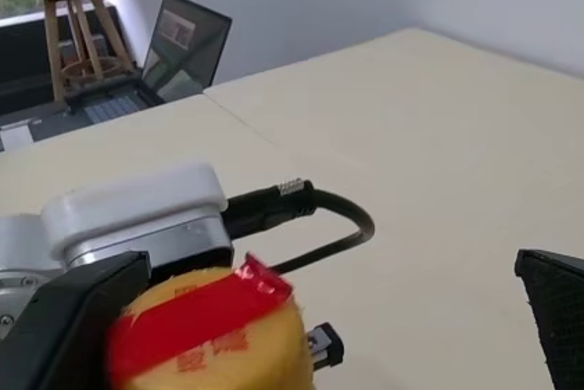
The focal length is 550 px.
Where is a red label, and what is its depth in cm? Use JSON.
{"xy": [212, 312], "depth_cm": 8.1}
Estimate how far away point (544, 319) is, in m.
0.094
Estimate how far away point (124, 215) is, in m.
0.145
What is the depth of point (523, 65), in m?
0.701
